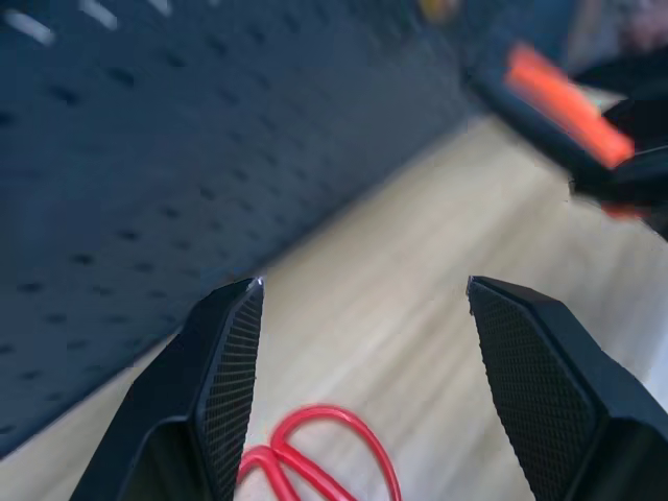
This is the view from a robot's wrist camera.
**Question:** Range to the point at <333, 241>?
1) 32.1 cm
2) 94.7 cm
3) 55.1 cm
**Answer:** 1) 32.1 cm

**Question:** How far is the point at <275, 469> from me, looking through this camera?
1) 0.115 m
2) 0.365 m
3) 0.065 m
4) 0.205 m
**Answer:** 4) 0.205 m

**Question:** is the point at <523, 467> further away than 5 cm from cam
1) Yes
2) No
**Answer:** 1) Yes

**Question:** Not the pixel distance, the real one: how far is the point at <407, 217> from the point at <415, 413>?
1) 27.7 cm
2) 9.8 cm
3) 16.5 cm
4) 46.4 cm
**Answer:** 3) 16.5 cm

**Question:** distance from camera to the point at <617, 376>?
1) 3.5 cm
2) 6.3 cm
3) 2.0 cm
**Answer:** 2) 6.3 cm

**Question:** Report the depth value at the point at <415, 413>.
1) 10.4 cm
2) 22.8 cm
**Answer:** 2) 22.8 cm

